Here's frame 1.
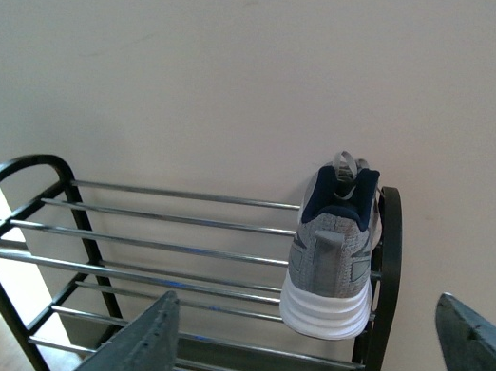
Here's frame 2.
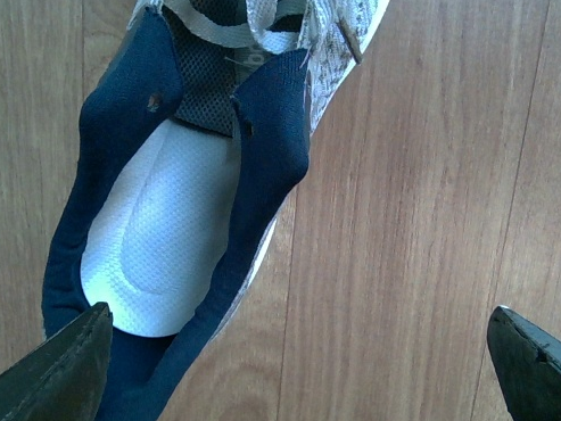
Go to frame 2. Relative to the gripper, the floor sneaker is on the left.
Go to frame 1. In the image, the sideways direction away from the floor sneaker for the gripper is left.
